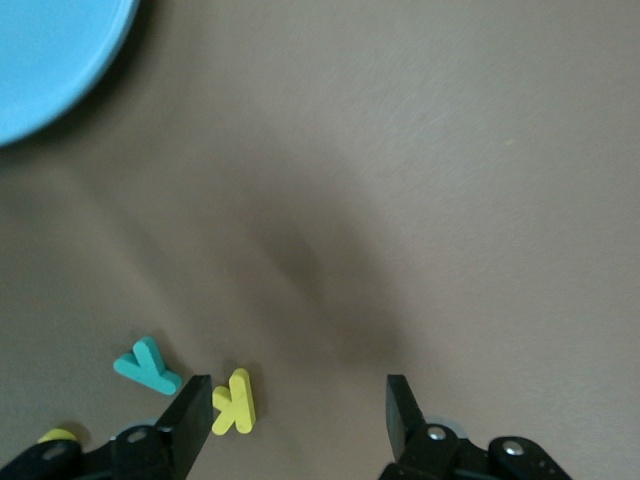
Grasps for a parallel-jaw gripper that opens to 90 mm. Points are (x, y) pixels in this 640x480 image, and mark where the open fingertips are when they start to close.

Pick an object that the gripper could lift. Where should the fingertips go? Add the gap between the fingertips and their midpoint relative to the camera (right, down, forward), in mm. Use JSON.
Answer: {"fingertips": [[108, 329], [196, 407]], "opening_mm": 63, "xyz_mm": [-91, 66, 206]}

